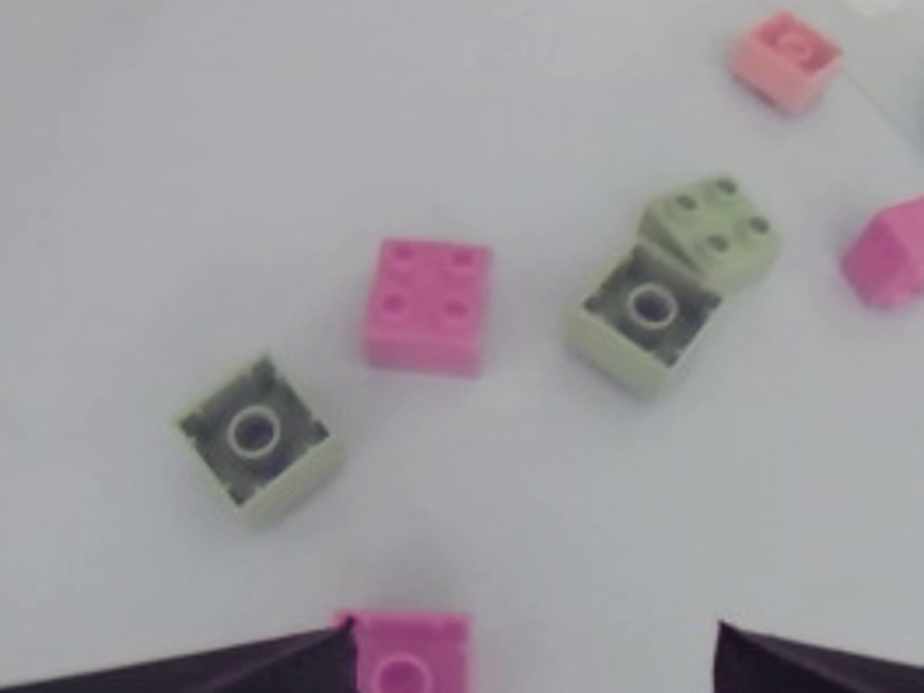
[request] How wide does the hand have to open to take the green brick at 705,222?
[reply] 4 cm.
[request] What's the distance to the green brick at 705,222 from the camera position?
[reply] 23 cm.
